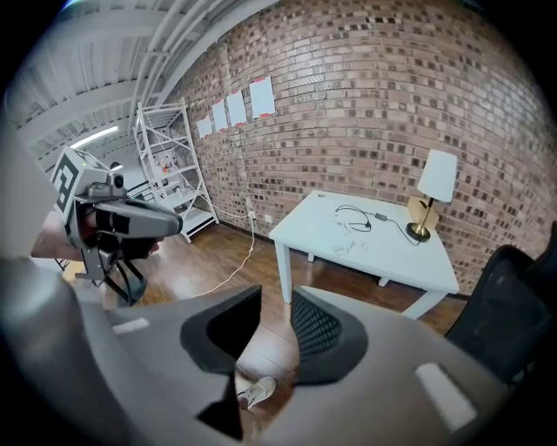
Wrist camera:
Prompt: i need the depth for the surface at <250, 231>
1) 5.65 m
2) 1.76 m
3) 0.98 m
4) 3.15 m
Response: 2) 1.76 m

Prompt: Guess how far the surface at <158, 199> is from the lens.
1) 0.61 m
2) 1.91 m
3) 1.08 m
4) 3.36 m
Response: 2) 1.91 m

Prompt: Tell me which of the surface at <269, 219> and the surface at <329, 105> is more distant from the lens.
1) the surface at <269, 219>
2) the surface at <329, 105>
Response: 1) the surface at <269, 219>

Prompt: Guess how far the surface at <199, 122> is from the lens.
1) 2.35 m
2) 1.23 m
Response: 2) 1.23 m

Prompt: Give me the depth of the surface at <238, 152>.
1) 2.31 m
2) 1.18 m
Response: 2) 1.18 m

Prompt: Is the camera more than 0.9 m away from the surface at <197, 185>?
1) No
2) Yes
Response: 2) Yes

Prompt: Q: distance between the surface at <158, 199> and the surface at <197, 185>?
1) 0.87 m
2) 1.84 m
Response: 1) 0.87 m

